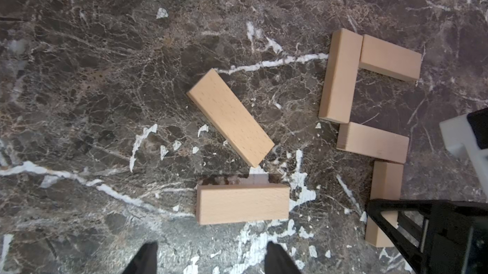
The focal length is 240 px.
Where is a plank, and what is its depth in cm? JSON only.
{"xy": [211, 94], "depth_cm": 20.4}
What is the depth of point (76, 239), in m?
0.187
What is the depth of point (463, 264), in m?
0.170
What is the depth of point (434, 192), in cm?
30.9
